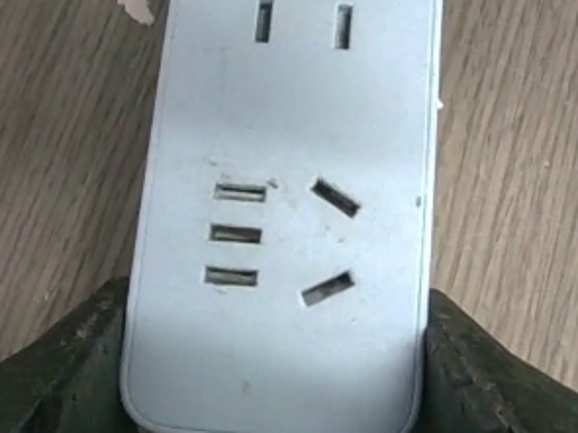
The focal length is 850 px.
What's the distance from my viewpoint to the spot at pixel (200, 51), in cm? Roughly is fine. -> The depth is 13 cm.
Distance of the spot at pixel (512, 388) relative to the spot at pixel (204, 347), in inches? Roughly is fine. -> Just about 2 in.
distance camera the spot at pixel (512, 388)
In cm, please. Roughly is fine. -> Around 10 cm.
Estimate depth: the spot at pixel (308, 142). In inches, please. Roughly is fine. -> Around 5 in.
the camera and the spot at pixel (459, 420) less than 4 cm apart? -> No
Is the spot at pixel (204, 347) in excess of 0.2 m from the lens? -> No
